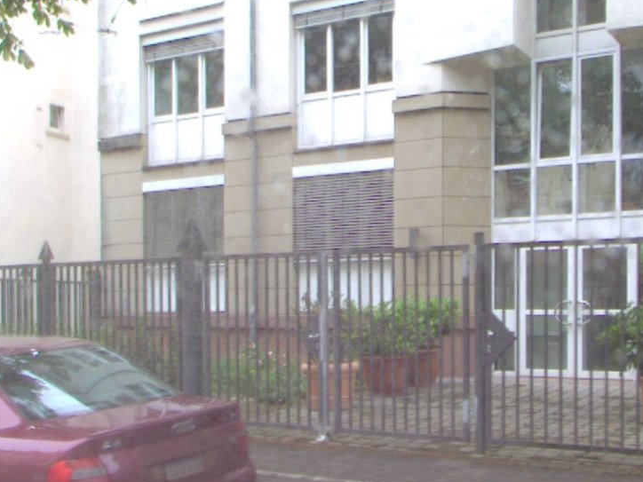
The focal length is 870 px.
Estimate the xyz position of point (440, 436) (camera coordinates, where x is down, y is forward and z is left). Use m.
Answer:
(1.97, 8.96, -1.25)

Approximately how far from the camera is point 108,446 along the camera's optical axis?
4.38 meters

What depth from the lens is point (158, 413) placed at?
477cm

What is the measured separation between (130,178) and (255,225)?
3561 millimetres

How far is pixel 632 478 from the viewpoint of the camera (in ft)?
23.1

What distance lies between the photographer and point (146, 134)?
1879 centimetres

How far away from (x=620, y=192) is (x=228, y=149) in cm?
755

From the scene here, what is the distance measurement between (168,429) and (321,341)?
4593 millimetres

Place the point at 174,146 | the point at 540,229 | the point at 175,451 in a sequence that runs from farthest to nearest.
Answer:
the point at 174,146
the point at 540,229
the point at 175,451

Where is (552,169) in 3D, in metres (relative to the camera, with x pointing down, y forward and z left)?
(-1.17, 15.17, -4.03)

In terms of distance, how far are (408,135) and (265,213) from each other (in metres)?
3.26

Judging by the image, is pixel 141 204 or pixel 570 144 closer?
pixel 570 144

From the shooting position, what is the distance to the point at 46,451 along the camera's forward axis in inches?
171

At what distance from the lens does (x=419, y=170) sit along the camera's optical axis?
15202 millimetres

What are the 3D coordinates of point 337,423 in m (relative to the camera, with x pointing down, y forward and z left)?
(1.85, 9.06, -0.18)

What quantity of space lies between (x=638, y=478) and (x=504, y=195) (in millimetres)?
9748

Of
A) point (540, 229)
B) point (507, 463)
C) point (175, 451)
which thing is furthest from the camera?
point (540, 229)

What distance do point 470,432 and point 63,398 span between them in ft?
14.2

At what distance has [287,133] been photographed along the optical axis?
1677 cm

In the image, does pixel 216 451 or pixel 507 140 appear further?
pixel 507 140

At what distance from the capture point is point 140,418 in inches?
183

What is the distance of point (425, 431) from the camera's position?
9508mm

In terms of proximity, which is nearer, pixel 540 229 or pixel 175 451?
pixel 175 451
